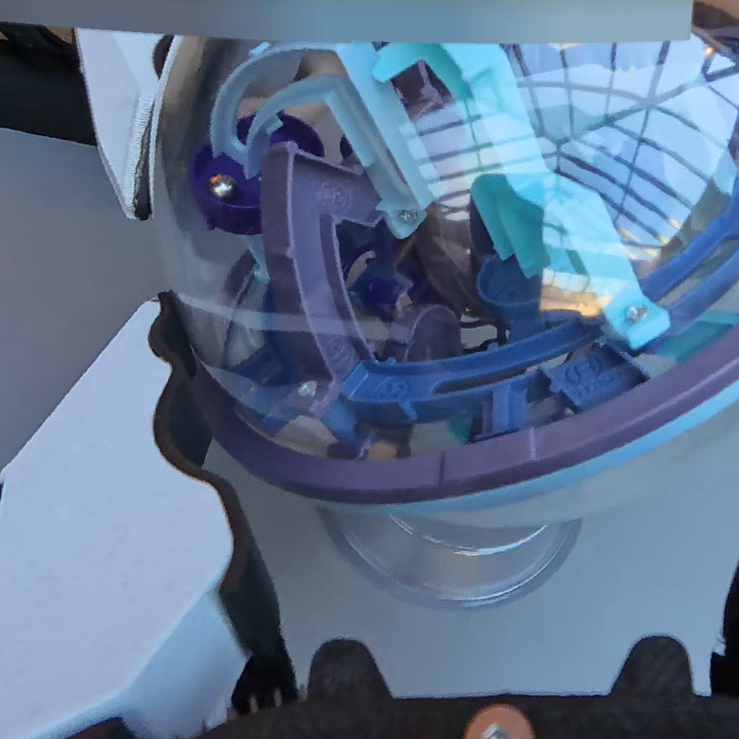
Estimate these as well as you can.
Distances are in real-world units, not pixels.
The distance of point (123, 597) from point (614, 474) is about 74 millimeters.
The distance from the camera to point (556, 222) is 96 millimeters.
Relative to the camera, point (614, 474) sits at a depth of 104 millimeters.
